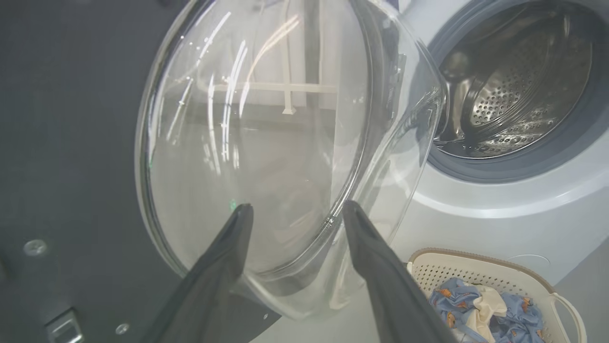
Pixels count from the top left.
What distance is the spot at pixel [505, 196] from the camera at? Around 45.9 cm
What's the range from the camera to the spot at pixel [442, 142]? Around 43.9 cm
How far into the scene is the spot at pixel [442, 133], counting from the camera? Around 43.4 cm
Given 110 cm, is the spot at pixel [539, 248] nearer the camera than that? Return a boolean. True
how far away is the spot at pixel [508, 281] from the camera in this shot Around 48.8 cm
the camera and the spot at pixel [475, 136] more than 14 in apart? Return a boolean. True
